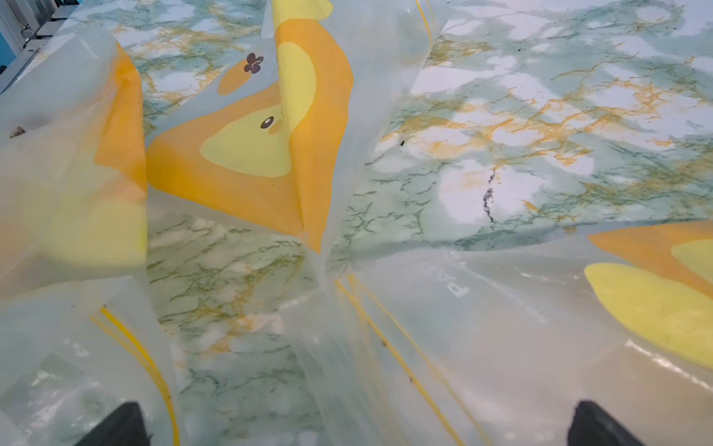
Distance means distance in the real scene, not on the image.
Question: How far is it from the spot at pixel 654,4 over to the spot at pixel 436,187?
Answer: about 0.292 meters

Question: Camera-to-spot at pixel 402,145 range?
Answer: about 0.272 meters

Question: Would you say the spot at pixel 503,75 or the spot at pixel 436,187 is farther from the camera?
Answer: the spot at pixel 503,75

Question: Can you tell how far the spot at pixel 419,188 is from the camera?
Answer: about 0.252 meters

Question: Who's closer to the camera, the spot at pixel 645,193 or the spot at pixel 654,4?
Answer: the spot at pixel 645,193

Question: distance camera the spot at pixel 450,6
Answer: about 0.375 meters

